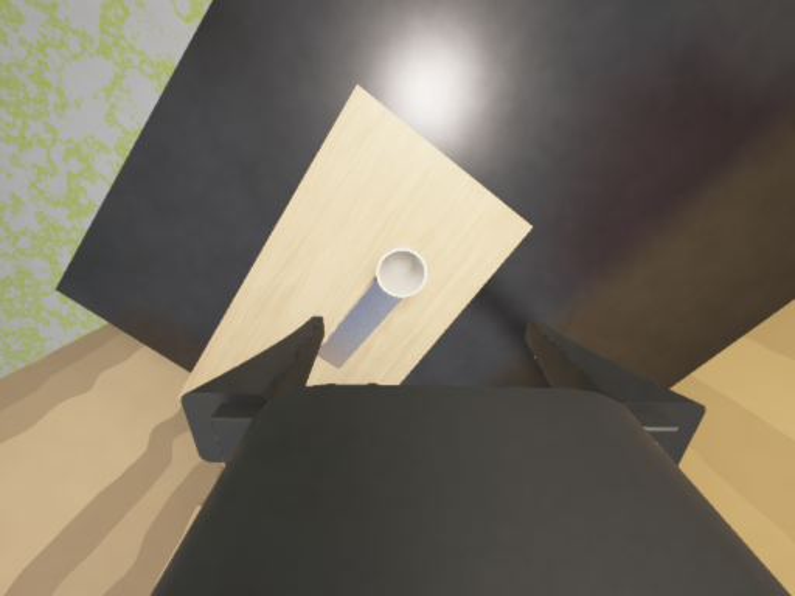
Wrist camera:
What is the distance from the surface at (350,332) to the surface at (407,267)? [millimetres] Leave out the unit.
143
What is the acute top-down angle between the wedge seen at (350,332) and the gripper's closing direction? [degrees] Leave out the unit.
53
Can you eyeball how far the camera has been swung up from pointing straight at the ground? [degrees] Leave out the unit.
21
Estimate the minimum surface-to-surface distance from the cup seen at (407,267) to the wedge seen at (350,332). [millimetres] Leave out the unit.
14
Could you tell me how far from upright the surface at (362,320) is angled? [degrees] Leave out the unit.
79
